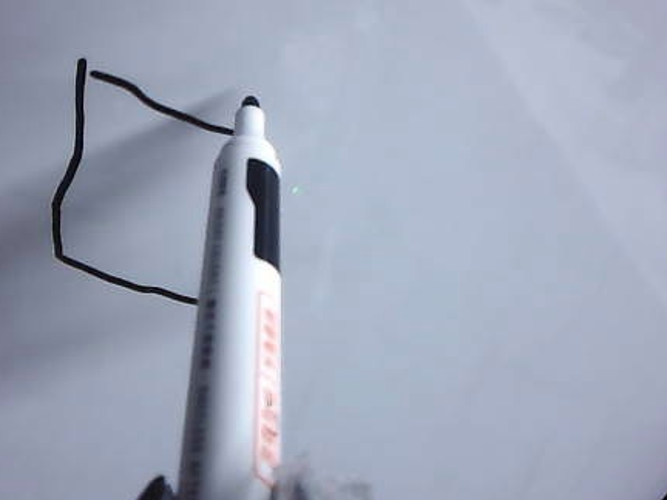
Please give distance of the white marker pen near [237, 331] from the whiteboard near [533, 159].
112 mm.

Please give distance of point [368, 196] from point [413, 108].
29 mm.

Please give distance of point [610, 199] from point [42, 23].
158 mm.

Please give distance of point [627, 283] from point [87, 411].
186 mm.

I want to know how far the whiteboard near [533, 159] is from the camera.
191 mm.

Identify whichever of the white marker pen near [237, 331] and point [610, 199] lies farther from the camera.
Point [610, 199].

Please report the distance between the lens and point [627, 283].
211 mm.

